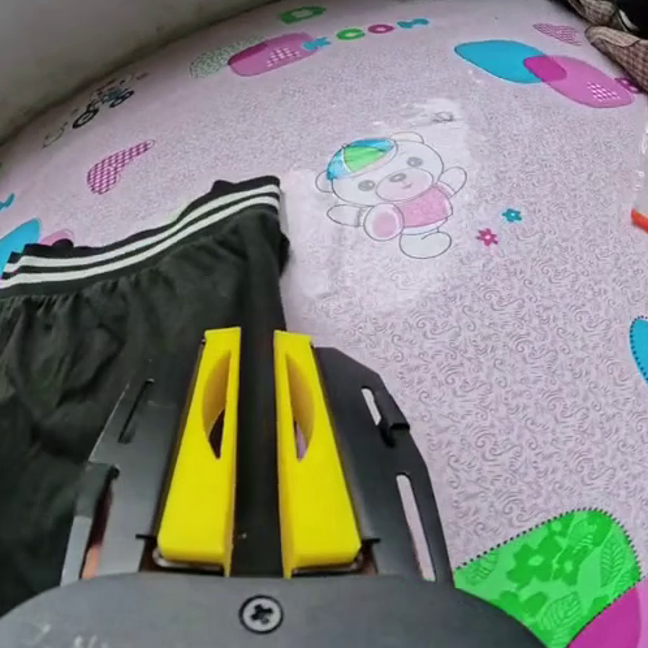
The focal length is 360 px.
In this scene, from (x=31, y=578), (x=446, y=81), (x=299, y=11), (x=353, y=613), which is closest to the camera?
(x=353, y=613)

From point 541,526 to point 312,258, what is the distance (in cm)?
24.7

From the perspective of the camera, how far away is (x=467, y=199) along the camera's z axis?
11.66 inches

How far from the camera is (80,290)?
0.285 m

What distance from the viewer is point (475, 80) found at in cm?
38.2

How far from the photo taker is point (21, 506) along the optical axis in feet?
0.653

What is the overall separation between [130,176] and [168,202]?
0.104 m

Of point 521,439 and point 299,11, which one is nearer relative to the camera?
point 521,439

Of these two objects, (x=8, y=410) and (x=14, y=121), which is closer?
(x=8, y=410)

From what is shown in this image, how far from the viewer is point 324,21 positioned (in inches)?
21.24

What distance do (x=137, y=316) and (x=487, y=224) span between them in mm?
291

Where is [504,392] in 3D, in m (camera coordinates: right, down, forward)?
(0.117, 0.042, 0.220)

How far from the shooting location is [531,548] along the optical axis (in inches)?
6.86

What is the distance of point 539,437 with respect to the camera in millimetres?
204

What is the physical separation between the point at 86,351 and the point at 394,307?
24.2 cm

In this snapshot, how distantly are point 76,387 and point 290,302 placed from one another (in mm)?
182

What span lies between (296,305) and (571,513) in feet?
0.770

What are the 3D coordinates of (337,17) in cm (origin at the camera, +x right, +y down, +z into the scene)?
(4.8, -56.1, 54.0)

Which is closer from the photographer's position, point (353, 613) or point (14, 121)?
point (353, 613)

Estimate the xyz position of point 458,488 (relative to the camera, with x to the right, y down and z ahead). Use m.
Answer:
(0.082, 0.095, 0.198)

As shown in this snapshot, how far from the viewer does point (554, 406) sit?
0.211m

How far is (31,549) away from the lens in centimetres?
18.3

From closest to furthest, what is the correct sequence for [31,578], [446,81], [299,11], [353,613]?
[353,613]
[31,578]
[446,81]
[299,11]
